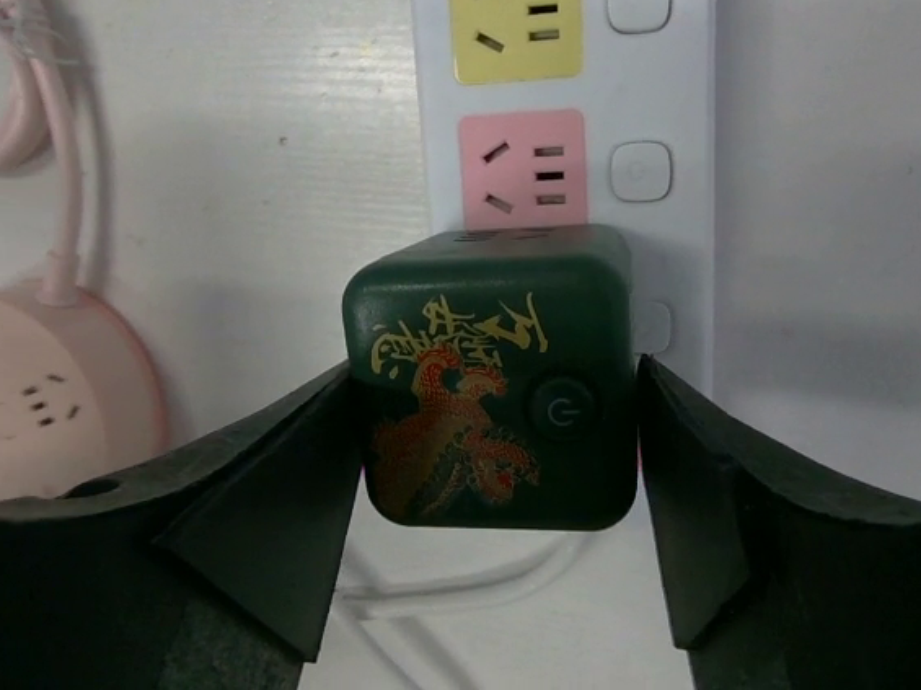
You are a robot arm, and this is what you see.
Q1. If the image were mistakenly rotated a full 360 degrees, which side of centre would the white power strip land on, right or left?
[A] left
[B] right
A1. B

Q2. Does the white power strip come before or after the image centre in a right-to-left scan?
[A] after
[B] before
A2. B

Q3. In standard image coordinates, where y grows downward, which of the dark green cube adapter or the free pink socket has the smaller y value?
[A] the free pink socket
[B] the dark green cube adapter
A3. A

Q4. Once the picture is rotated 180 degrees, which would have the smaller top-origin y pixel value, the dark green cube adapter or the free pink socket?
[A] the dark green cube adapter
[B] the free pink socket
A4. A

